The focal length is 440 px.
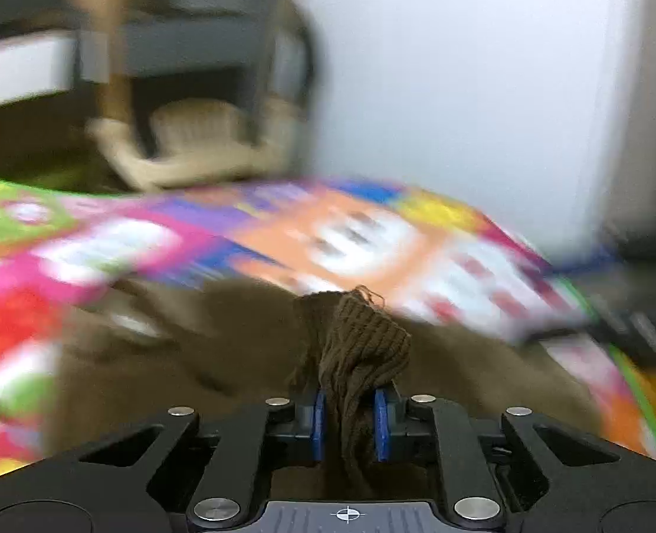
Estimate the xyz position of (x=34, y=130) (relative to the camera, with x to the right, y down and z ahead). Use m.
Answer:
(-0.988, -0.457, 1.194)

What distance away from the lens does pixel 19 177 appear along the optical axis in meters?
1.192

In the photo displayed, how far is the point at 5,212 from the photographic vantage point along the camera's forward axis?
63.2cm

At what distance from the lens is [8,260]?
408 mm

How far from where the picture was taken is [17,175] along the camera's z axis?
1.196 meters

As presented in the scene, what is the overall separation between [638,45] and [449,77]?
1.164 feet

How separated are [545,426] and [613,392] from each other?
0.269 metres

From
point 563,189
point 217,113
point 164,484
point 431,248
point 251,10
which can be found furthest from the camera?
point 217,113

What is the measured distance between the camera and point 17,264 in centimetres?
39.8

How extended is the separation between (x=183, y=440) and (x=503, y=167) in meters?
0.736

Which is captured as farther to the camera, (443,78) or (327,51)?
(327,51)

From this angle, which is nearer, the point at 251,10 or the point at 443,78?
the point at 443,78

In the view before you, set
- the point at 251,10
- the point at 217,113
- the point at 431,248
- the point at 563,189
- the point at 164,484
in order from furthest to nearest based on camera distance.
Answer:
the point at 217,113 > the point at 251,10 > the point at 563,189 > the point at 431,248 > the point at 164,484

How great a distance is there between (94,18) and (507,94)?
802 millimetres

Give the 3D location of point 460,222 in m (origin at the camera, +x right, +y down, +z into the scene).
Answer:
(0.168, -0.056, 0.544)

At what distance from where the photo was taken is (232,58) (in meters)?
0.929

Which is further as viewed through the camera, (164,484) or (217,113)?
(217,113)

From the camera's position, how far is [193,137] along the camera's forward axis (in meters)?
0.956

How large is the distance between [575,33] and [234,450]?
27.11 inches

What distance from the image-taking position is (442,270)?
436mm

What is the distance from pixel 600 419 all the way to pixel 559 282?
0.203 m

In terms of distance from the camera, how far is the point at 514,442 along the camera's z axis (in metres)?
0.080

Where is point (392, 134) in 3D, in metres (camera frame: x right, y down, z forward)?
(0.133, -0.278, 0.901)
